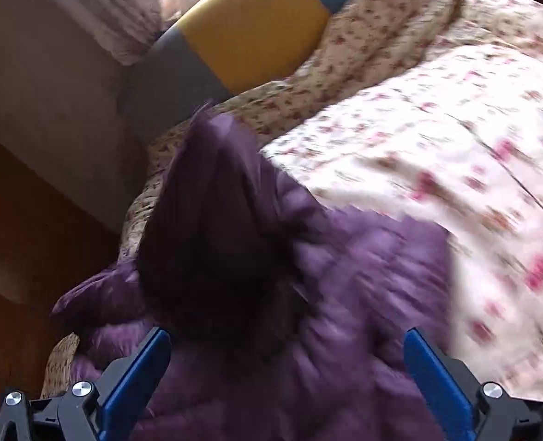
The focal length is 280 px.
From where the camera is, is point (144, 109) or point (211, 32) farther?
point (144, 109)

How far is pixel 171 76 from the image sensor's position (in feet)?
2.595

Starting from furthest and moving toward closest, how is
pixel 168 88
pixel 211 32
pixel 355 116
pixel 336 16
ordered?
pixel 168 88 > pixel 211 32 > pixel 336 16 > pixel 355 116

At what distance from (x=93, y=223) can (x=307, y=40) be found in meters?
1.601

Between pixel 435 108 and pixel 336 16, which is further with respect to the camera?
pixel 336 16

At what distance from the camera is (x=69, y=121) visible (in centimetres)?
112.6

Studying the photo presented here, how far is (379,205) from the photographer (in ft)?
0.779

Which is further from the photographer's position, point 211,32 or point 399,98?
point 211,32

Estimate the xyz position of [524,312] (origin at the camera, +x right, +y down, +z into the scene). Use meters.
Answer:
(0.154, 0.050, 0.115)

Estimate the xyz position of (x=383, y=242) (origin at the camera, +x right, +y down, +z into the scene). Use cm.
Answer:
(7.2, 1.3, 17.4)

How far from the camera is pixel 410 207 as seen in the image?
215 mm

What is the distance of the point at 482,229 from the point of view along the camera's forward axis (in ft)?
0.533

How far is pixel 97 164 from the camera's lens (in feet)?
4.362

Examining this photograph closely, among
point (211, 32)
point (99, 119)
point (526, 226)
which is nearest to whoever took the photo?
point (526, 226)

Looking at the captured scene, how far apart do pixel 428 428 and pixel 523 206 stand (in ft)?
0.548

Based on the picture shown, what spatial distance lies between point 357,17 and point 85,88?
45.99 inches

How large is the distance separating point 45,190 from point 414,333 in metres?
1.925

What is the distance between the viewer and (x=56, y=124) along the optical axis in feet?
3.687

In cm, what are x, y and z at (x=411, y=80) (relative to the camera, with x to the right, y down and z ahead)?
(24.7, -26.3, 42.7)

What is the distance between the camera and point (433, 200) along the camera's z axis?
0.202 m

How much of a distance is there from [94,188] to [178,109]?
0.961m

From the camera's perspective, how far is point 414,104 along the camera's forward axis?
1.218ft

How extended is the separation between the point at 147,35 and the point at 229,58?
0.388 m
